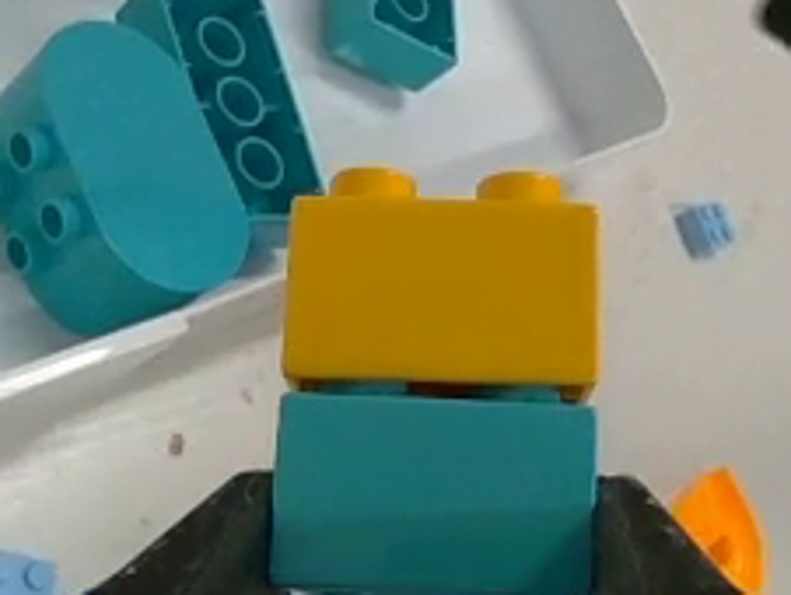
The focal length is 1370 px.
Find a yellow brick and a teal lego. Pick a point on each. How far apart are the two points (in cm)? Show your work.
Yellow brick: pixel (407, 292), depth ≈ 14.1 cm
Teal lego: pixel (110, 194), depth ≈ 27.8 cm
Difference in the image plane ≈ 7.5 cm
Depth difference = 27.8 − 14.1 = 13.7 cm
Total distance = √(difference in the image plane² + depth difference²) = √(7.5² + 13.7²) = 15.6 cm
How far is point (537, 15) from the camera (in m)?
0.453
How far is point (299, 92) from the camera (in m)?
0.373
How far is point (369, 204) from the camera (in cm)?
14.3
